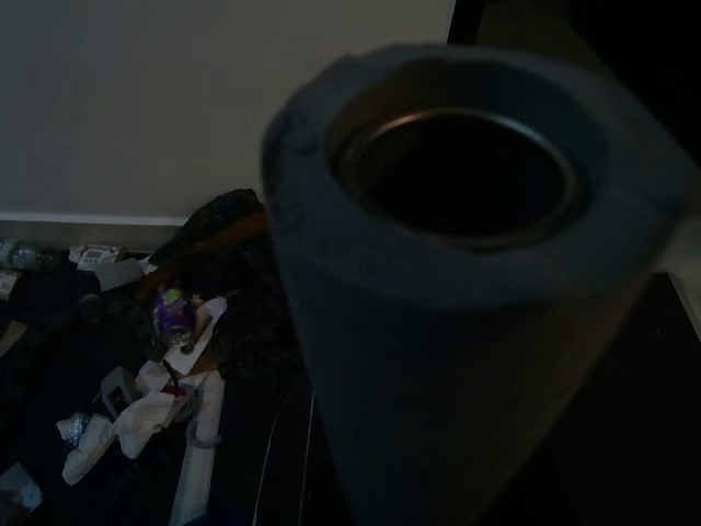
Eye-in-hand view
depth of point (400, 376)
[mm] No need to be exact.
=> 54
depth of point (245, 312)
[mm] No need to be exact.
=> 770
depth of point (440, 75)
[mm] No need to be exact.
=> 67
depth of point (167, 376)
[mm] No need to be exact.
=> 745
